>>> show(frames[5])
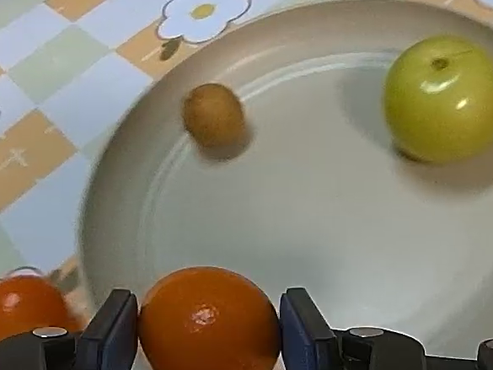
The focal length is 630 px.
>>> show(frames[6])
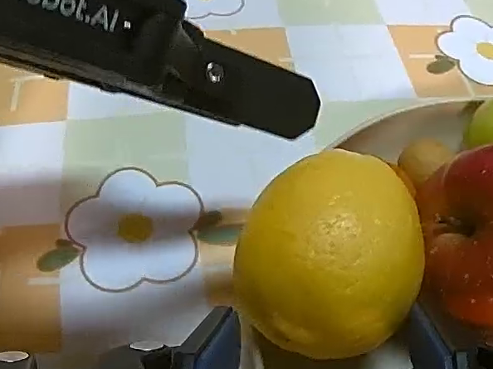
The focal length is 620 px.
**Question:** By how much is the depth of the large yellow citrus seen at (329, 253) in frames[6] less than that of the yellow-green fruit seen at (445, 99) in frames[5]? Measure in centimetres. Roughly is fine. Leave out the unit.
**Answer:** 5

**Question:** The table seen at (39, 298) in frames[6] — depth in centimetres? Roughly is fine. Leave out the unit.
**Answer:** 21

